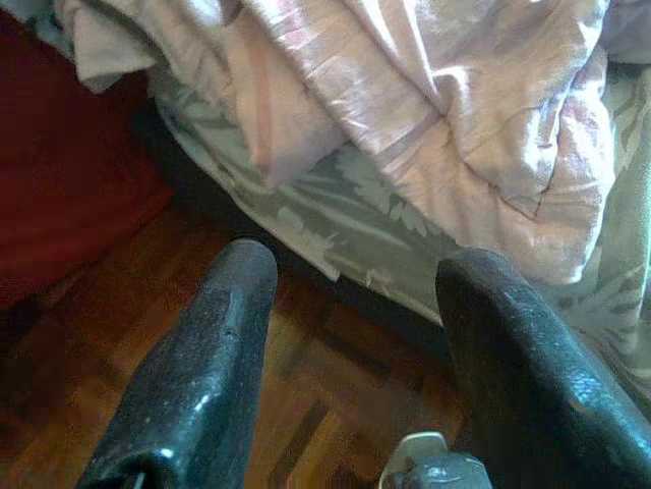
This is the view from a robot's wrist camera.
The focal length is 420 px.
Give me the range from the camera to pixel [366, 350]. 64.2 cm
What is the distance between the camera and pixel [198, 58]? 31.9 cm
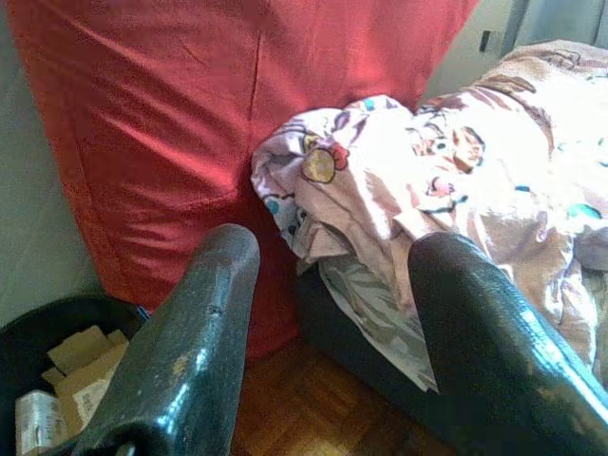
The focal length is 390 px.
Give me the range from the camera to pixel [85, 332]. 77.6 cm
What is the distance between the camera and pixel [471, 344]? 6.9 cm
